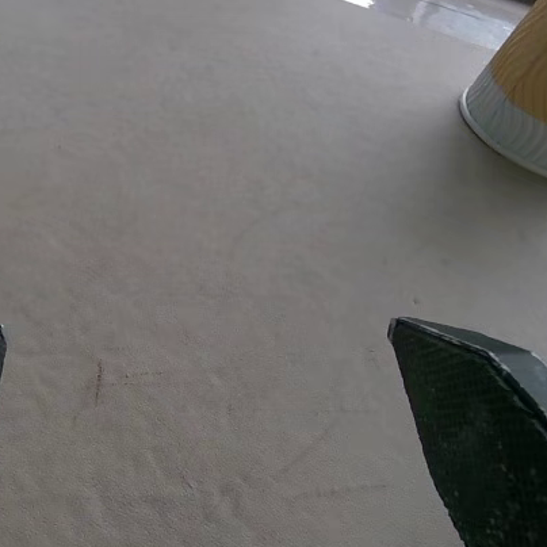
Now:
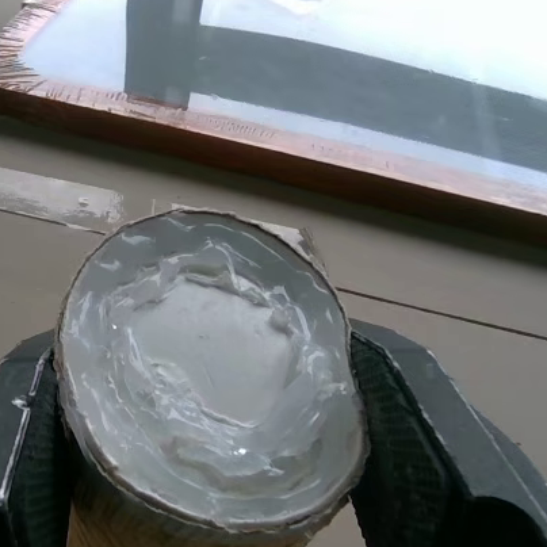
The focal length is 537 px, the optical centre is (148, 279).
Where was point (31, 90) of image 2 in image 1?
out of view
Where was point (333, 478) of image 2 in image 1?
moved
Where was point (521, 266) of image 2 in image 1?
out of view
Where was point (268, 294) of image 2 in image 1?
out of view
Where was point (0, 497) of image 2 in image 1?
on the gripper
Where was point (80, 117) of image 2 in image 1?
out of view
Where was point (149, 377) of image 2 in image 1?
out of view
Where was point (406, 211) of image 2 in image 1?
out of view
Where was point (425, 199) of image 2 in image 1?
out of view
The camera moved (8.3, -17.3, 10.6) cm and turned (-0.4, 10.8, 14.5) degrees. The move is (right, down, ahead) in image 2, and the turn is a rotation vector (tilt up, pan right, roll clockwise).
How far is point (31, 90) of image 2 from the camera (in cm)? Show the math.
Same point in image 1: out of view, so can't triangulate
Depth ~ 22.8 cm
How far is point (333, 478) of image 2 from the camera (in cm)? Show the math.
Same point in image 1: it moved, so can't triangulate
Depth ~ 7.3 cm
